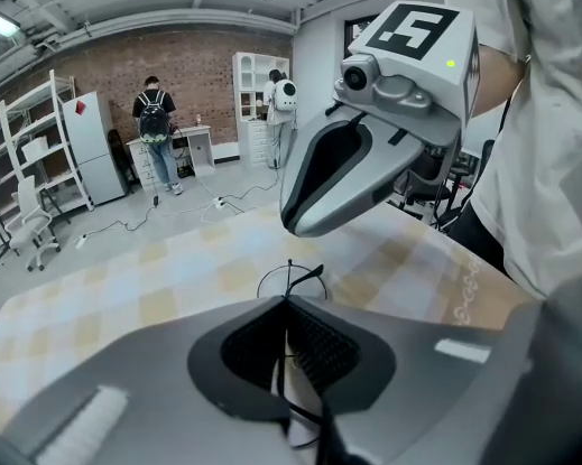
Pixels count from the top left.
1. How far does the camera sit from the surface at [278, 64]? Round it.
Its depth is about 226 cm.
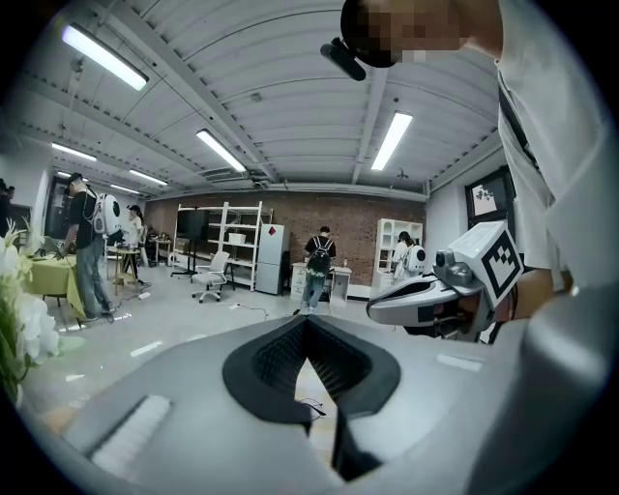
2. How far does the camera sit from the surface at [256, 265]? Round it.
Its depth is about 323 cm.
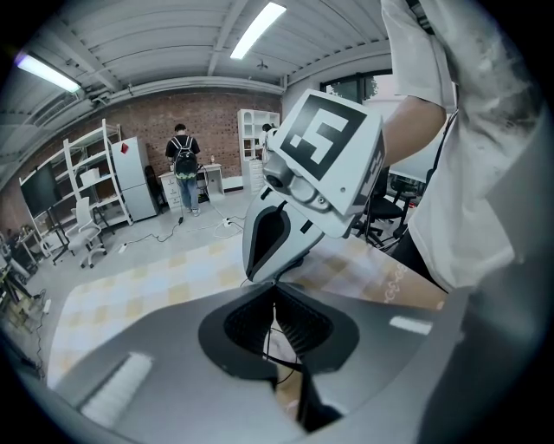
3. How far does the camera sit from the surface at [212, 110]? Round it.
Its depth is about 232 cm.
